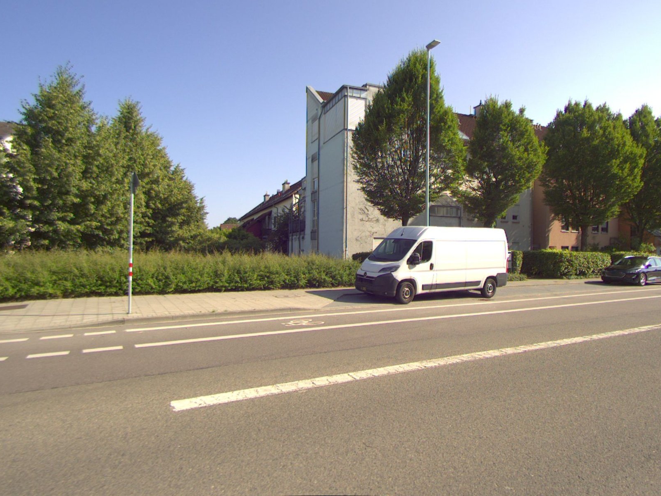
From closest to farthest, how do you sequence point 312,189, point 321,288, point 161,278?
1. point 161,278
2. point 321,288
3. point 312,189

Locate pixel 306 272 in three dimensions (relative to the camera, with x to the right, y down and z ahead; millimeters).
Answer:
(-901, 893, 15587)

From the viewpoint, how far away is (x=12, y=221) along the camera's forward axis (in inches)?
582

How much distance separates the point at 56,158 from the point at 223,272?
7.46 m

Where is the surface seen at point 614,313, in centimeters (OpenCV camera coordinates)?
(696, 153, 992)

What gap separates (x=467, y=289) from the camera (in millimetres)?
16224

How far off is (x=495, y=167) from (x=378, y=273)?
40.9 feet

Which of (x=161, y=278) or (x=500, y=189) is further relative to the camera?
(x=500, y=189)

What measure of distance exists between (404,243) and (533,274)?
520 inches

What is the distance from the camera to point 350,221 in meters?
24.8

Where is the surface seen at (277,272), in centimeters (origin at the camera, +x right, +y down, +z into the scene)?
(-195, 87, 1507)

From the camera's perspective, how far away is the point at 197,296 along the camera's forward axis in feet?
40.6

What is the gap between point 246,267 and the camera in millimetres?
14539

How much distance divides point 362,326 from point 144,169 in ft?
67.5

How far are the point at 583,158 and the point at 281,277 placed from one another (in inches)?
899

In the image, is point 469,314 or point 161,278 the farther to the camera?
point 161,278

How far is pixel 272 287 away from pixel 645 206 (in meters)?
28.9

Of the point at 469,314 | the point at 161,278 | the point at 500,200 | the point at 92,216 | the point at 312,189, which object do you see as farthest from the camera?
the point at 312,189

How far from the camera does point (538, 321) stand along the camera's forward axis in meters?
8.61

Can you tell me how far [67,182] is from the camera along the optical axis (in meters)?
15.5

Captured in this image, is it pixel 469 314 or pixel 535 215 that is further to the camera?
pixel 535 215

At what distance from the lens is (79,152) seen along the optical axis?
53.3 feet

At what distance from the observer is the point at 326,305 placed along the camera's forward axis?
11564 millimetres
